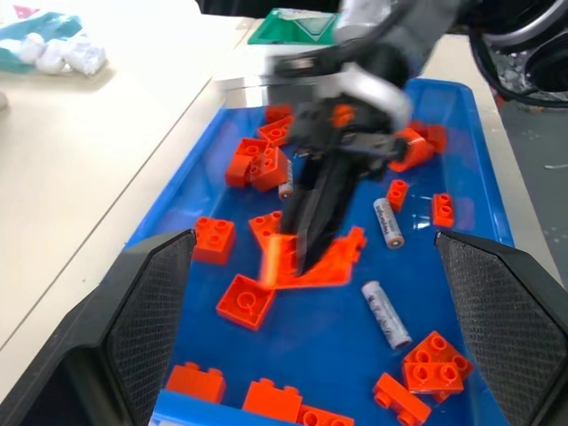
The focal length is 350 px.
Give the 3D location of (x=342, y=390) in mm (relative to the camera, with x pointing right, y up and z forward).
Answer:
(34, -104, 208)

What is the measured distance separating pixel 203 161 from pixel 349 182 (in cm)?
13.3

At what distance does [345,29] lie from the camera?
8.02 inches

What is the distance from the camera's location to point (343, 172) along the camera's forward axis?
0.644 ft

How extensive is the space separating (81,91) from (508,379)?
559mm

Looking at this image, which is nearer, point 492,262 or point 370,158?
point 492,262

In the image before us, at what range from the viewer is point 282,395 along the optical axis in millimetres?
187

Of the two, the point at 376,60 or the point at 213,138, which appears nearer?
the point at 376,60

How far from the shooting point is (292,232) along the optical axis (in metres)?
0.213

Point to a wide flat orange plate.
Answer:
[321,263]

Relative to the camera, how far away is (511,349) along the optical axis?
0.069 meters

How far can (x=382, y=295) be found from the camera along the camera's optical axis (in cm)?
23.7

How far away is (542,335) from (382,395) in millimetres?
155

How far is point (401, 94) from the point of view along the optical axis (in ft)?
0.599

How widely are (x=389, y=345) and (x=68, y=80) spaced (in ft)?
1.786

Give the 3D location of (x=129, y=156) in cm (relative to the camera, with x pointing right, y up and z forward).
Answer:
(-16.9, 6.5, 37.5)

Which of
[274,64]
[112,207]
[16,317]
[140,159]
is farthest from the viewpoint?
[140,159]

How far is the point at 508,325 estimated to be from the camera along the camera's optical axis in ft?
0.229
